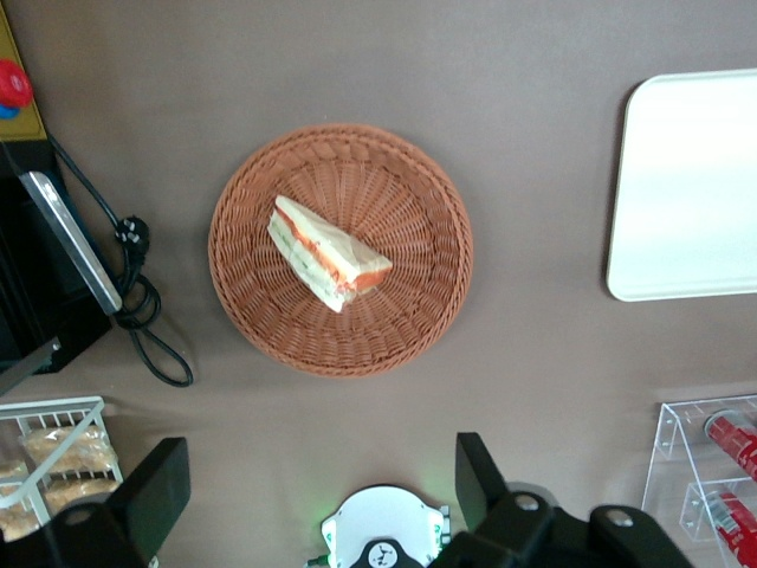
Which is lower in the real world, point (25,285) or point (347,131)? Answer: Point (347,131).
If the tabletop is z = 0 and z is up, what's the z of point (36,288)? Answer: About 10.5 centimeters.
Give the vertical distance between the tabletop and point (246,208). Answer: About 2.9 centimeters.
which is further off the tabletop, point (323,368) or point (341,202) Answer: Point (323,368).
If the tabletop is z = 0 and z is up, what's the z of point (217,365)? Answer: About 0.0 centimeters.
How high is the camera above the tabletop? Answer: About 54.4 centimeters.
